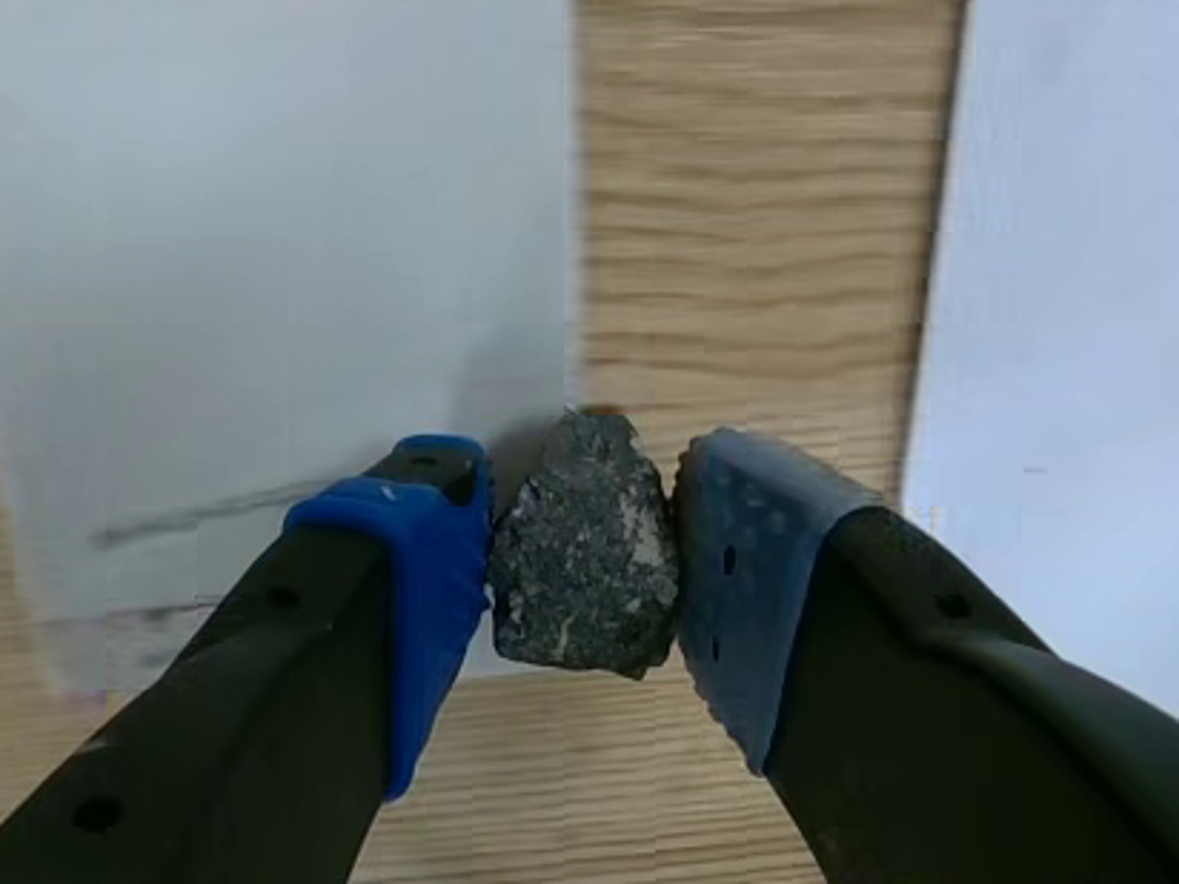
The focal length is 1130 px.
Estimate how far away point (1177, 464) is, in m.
0.14
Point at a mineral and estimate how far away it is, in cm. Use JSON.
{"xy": [585, 542], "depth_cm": 12.7}
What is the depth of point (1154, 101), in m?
0.12
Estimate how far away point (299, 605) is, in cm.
9.8
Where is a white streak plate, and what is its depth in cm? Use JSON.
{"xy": [218, 175], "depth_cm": 10.3}
